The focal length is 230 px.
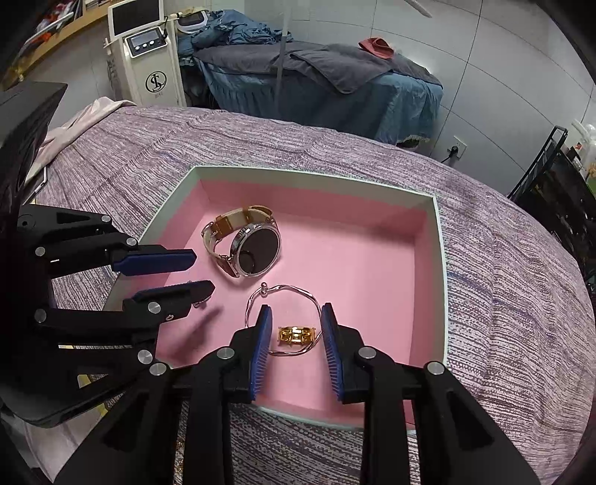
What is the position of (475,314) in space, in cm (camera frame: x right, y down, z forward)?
(13.7, 4.9, 13.2)

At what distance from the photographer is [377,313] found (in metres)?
0.15

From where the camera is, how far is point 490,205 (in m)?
0.20

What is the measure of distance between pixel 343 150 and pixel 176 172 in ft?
0.69

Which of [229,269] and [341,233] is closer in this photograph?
[229,269]

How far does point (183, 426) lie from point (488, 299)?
0.819ft

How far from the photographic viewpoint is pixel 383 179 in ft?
0.73

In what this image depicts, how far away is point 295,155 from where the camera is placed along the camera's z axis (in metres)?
0.25

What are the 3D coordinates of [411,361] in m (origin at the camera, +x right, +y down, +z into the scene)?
(0.072, 0.070, 0.121)

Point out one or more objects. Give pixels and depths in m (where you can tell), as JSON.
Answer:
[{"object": "gold ring", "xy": [297, 335]}, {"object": "silver wire bangle", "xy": [294, 295]}, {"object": "striped purple cover", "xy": [503, 261]}, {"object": "wristwatch", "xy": [257, 248], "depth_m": 0.154}, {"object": "pink-lined box", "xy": [440, 284], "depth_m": 0.108}]

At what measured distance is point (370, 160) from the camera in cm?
24.4

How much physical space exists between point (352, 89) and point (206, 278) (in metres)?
0.65

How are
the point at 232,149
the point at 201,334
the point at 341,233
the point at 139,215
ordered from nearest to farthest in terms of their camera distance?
the point at 201,334, the point at 341,233, the point at 139,215, the point at 232,149

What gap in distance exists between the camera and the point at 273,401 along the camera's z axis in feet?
0.39

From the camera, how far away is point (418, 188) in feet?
0.71

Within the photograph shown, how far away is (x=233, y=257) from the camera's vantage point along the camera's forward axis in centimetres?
14.3

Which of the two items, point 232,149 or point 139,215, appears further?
point 232,149

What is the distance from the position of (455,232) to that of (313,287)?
14.2 centimetres
